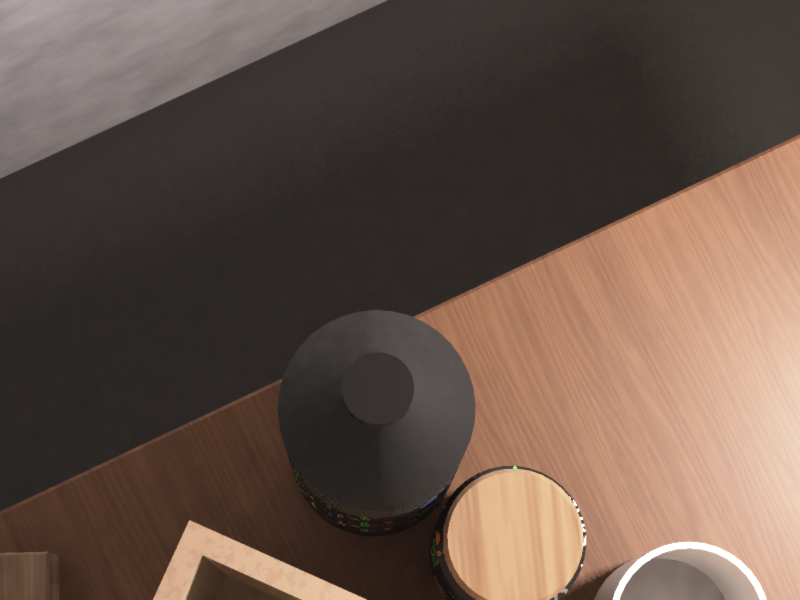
What distance is the jar at pixel column 508, row 538 from the camera at in meters? No need to be exact. Answer in a sentence.
Seen from the camera, the jar at pixel column 508, row 538 lies at a depth of 1.2 m.
How far does pixel column 74, row 348 lie from the point of view of this shot in meters? No need to be exact. Answer in a sentence.
Pixel column 74, row 348 is at a depth of 2.0 m.
Find out if the bottle at pixel column 375, row 420 is farther than 0.5 m from the camera
True or false?
true
How far into the scene is pixel column 485, row 476, counting from the camera in meters? No need to be exact. Answer in a sentence.
The distance between the camera and pixel column 485, row 476 comes out to 1.2 m.
Guess how far pixel column 336, row 510 is from the lens. (in meters) No need to be exact. Answer in a sentence.
Along the camera's viewing axis, pixel column 336, row 510 is 1.2 m out.
Depth estimate for pixel column 287, row 484, please. (in meters) No need to be exact. Answer in a sentence.
Seen from the camera, pixel column 287, row 484 lies at a depth of 1.4 m.
How far apart, point to point, are the bottle at pixel column 375, row 420 and the jar at pixel column 508, row 538 in meters? No need to be exact. Answer in a sentence.
The distance of the bottle at pixel column 375, row 420 from the jar at pixel column 508, row 538 is about 0.2 m.
Where along the depth axis is pixel column 635, row 580, counting from the camera in meters? No need to be exact. Answer in a sentence.
The distance between the camera and pixel column 635, row 580 comes out to 1.4 m.
